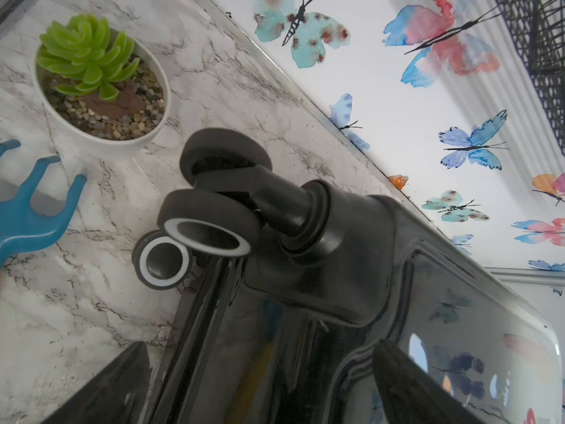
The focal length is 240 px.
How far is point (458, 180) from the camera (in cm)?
50.1
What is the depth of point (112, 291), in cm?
24.7
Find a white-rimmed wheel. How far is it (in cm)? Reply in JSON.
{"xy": [160, 258], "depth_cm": 25.3}
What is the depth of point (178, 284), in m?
0.265
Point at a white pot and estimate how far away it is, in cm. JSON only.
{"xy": [116, 147], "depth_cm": 19.4}
